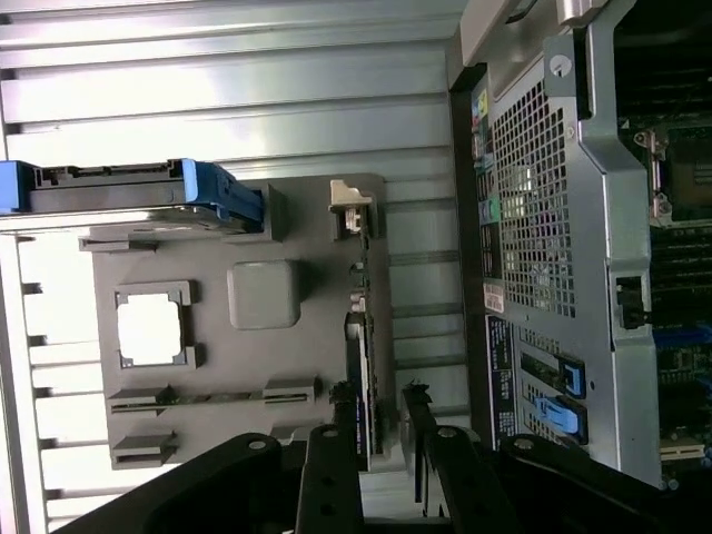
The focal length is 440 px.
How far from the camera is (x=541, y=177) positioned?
0.213 meters

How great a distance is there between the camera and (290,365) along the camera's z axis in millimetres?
325

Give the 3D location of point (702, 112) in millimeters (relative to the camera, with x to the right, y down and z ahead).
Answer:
(248, -114, 309)

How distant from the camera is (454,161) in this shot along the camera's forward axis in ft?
1.025

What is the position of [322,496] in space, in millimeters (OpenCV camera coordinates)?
(-6, 41, 79)

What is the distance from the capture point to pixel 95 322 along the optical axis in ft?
1.089

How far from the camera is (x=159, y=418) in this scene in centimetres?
32.5

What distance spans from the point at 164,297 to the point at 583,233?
10.38 inches

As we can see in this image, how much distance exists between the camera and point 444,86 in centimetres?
32.2

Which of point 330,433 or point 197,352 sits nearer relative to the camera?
point 330,433

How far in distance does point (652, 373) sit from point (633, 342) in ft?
0.046

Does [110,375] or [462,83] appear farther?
[110,375]

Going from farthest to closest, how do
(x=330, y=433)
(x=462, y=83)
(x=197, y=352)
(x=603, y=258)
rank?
(x=197, y=352)
(x=462, y=83)
(x=603, y=258)
(x=330, y=433)

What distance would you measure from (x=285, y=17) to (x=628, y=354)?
31.1 centimetres

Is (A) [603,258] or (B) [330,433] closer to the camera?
(B) [330,433]

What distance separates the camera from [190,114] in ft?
1.065

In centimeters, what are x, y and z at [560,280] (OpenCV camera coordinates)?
(9.5, 0.4, 20.2)

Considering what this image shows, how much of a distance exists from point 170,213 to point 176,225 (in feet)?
0.079

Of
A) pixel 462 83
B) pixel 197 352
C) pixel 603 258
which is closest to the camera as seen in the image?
pixel 603 258

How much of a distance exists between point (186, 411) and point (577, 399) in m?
0.265

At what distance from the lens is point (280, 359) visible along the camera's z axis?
32.5 centimetres

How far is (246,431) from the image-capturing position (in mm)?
325
